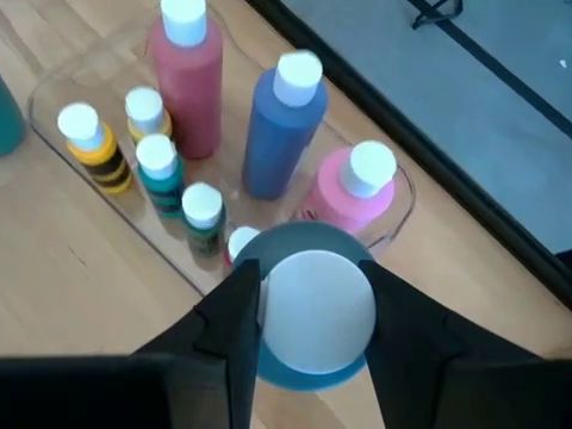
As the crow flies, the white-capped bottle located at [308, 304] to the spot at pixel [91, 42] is 43 cm.
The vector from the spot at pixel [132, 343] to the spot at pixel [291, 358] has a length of 28 cm.
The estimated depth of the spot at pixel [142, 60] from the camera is 41 cm.
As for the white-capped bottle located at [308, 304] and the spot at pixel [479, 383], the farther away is the white-capped bottle located at [308, 304].
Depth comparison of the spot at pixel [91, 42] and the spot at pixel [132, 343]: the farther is the spot at pixel [91, 42].
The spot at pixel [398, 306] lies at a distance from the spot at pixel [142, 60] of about 41 cm.
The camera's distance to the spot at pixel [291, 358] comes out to 8 cm.
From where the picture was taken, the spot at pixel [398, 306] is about 8 cm away.
